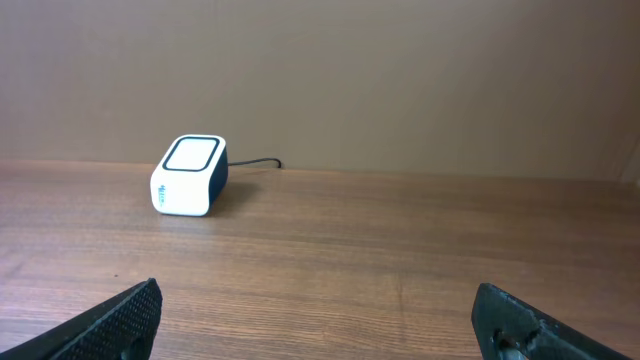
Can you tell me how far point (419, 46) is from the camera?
1.706 ft

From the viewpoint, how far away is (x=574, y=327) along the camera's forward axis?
11.88 inches

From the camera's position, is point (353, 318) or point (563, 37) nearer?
point (353, 318)

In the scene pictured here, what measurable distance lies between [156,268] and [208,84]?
1.116 feet

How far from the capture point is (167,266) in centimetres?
37.6

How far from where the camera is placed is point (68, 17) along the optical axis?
54.7 cm

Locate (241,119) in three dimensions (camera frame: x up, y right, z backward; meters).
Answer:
(0.110, -0.140, -0.601)

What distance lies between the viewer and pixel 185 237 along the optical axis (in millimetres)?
429

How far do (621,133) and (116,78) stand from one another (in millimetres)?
895

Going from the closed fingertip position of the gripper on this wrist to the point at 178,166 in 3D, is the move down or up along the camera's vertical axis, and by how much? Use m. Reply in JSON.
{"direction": "up", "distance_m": 0.053}

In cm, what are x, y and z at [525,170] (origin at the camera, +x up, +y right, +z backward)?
(1.5, 38.6, -59.6)

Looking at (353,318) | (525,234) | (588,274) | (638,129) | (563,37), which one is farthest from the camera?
(638,129)

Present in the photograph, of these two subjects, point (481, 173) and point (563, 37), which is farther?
point (481, 173)

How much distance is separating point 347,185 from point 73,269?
1.315 feet

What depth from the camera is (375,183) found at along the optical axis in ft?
1.888

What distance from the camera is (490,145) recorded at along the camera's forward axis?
58.2 cm

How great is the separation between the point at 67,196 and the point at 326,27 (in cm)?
50.7

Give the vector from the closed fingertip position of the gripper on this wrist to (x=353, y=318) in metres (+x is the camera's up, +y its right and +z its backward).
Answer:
(-0.099, 0.035, -0.215)

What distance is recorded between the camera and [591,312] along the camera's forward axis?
1.043ft

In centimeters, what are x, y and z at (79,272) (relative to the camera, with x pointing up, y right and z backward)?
(-10.7, -27.1, -36.7)

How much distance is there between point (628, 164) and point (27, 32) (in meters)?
1.089

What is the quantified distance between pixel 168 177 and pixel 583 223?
1.975 ft

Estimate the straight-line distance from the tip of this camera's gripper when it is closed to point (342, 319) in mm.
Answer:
237

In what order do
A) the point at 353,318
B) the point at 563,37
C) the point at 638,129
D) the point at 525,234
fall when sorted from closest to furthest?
1. the point at 353,318
2. the point at 525,234
3. the point at 563,37
4. the point at 638,129

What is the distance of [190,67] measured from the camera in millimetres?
567

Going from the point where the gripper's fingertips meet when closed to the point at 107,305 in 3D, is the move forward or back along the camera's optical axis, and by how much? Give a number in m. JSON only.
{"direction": "back", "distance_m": 0.021}
